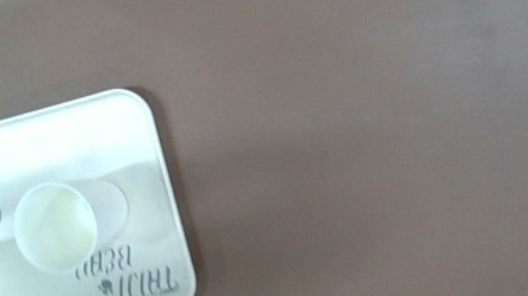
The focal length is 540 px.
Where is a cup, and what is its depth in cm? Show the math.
Pixel: (64, 221)
Endpoints: (14, 227), (121, 227)
Apparent size = 121 − 14 = 107 px
Real size ≈ 9.4 cm
Distance = focal length × real size / apparent size = 540 × 9.4 / 107 = 47.4 cm
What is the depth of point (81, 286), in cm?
53.5
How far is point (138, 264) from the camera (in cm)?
52.1
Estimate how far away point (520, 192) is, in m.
0.457
